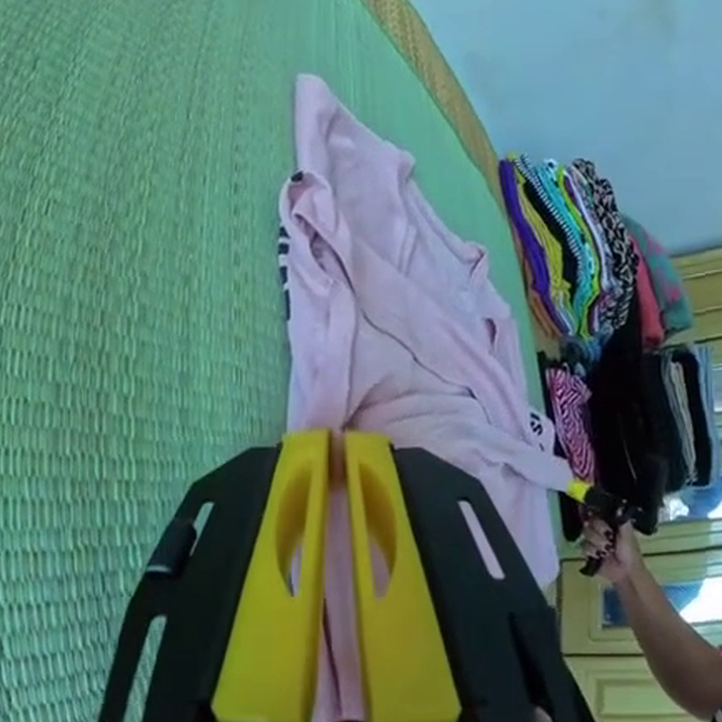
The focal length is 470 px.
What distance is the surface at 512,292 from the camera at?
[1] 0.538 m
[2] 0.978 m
2
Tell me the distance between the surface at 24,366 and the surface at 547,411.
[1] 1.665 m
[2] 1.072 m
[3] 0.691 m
2
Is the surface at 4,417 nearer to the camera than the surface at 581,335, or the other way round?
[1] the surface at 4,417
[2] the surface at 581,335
1
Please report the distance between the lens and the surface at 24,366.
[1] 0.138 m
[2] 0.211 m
1
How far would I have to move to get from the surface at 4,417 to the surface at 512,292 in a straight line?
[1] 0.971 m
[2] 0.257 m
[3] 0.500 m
1
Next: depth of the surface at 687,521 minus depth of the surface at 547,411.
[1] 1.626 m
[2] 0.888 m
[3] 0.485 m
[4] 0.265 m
3
